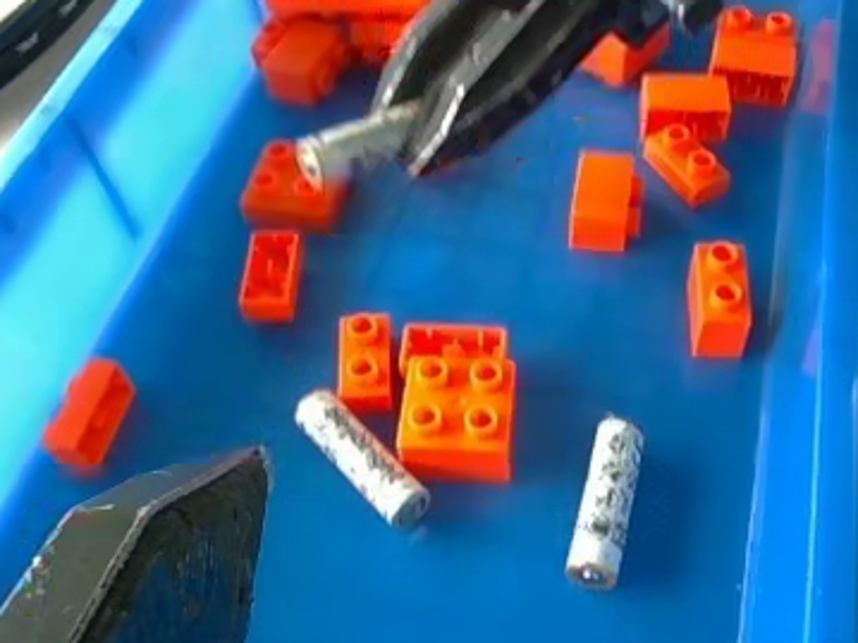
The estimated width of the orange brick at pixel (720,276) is 0.017 meters.
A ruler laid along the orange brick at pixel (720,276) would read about 0.034 meters.
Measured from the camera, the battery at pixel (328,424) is 0.262 meters away.
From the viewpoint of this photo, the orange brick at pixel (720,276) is 0.275 meters away.
